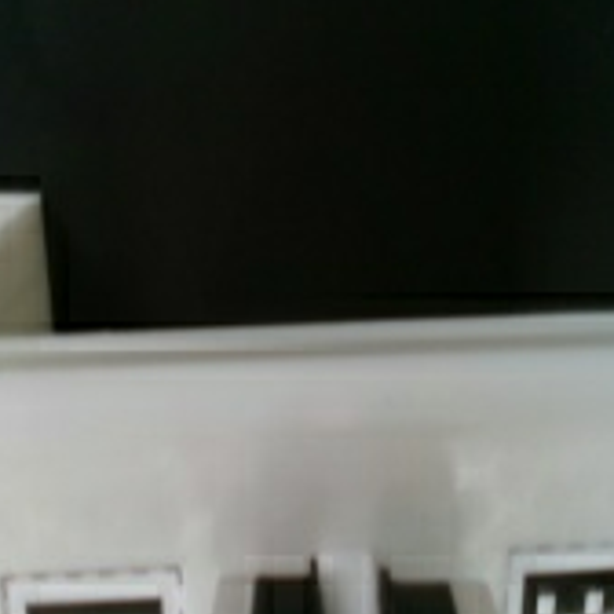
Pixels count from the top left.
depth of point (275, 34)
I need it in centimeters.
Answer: 13.6
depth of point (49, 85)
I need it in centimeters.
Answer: 13.8
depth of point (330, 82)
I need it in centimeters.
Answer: 13.8
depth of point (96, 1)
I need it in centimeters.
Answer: 13.5
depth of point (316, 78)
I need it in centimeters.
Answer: 13.7
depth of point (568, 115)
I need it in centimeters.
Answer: 13.8
